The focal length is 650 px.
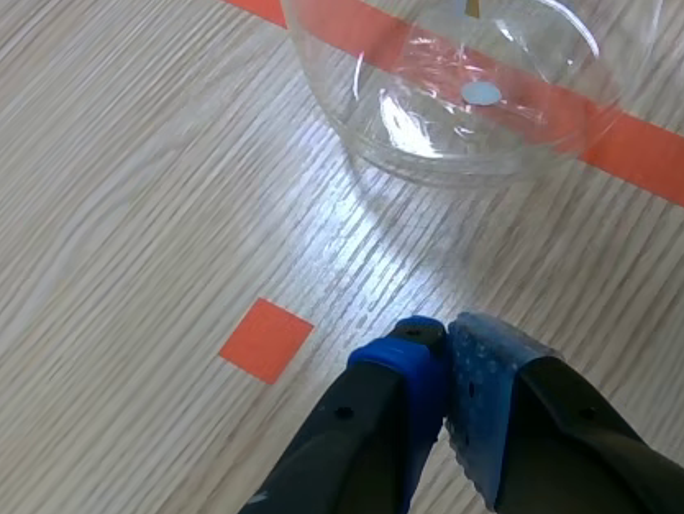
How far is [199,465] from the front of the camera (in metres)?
0.17

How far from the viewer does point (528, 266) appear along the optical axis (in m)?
0.17

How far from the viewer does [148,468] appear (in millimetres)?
170

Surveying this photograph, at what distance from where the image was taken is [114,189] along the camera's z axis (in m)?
0.22

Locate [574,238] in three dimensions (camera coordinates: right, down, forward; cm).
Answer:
(6.2, -0.5, 16.7)

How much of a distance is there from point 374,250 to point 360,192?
0.02 m

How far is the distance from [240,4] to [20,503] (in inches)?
7.00

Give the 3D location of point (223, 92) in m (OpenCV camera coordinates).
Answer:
(-0.039, -0.054, 0.225)

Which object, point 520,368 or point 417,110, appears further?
point 417,110

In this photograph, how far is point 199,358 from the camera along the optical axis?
18.1 cm

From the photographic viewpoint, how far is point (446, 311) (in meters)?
0.17

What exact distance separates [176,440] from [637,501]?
131 mm

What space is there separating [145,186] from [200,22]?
69 mm

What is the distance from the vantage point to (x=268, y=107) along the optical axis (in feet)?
0.71

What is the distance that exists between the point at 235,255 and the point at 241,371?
0.120 ft

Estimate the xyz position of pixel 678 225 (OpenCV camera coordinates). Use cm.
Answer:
(8.7, -0.8, 16.1)

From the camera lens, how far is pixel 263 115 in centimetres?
21.6

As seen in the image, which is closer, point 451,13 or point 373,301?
point 373,301

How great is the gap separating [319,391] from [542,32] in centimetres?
12.9

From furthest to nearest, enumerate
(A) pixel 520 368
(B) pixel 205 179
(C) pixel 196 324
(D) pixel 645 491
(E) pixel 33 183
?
1. (E) pixel 33 183
2. (B) pixel 205 179
3. (C) pixel 196 324
4. (A) pixel 520 368
5. (D) pixel 645 491

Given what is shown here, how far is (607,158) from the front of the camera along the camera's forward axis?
6.91 inches

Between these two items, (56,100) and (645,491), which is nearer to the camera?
(645,491)

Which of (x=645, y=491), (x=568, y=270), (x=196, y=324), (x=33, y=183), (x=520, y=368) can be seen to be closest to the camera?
(x=645, y=491)
